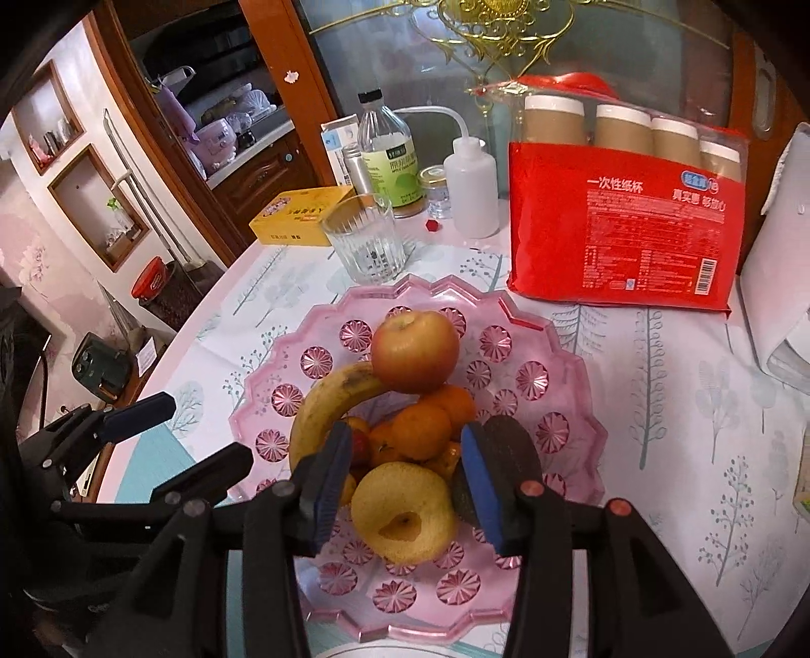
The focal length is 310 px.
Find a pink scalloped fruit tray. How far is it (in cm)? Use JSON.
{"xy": [516, 368], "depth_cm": 22.9}
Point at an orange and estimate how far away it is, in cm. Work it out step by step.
Position in the image: (423, 428)
Edge pixels: (403, 454), (440, 407)
Apparent size = √((440 − 403)² + (454 − 407)²) = 60 px
Physical size ≈ 4.0 cm
Depth = focal length × physical size ÷ apparent size = 310 × 4.0 ÷ 60 = 20.7 cm
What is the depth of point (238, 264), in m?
0.492
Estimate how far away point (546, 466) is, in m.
0.184
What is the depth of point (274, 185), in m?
1.216
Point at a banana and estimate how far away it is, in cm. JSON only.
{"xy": [353, 384], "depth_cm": 24.6}
